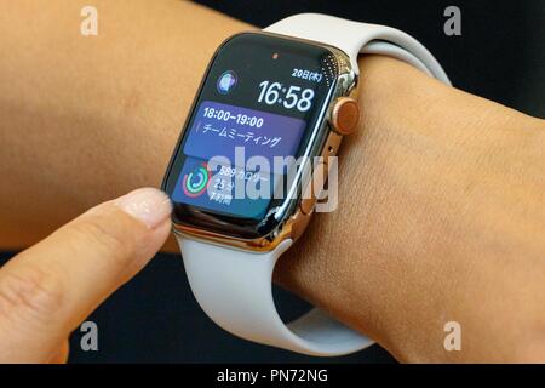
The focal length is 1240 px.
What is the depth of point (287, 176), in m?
0.239
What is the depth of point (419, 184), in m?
0.246
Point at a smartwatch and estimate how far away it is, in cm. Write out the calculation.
Position in the image: (269, 166)
Edges: (228, 329), (310, 13)
Span in pixels = sqrt((310 - 228)^2 + (329 - 13)^2) = 326 px
Actual span ≈ 6.5 cm
Depth = focal length * actual span / span in pixels = 1240 * 6.5 / 326 = 24.7 cm
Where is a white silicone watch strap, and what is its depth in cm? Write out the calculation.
Position in the image: (251, 270)
Edges: (246, 338), (365, 23)
Span in pixels = sqrt((365 - 246)^2 + (338 - 23)^2) = 337 px
Actual span ≈ 6.8 cm
Depth = focal length * actual span / span in pixels = 1240 * 6.8 / 337 = 25.0 cm
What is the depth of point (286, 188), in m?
0.238
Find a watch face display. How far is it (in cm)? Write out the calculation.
Position in the image: (251, 135)
Edges: (205, 229), (294, 40)
Span in pixels = sqrt((294 - 205)^2 + (229 - 40)^2) = 209 px
Actual span ≈ 4.2 cm
Depth = focal length * actual span / span in pixels = 1240 * 4.2 / 209 = 24.9 cm
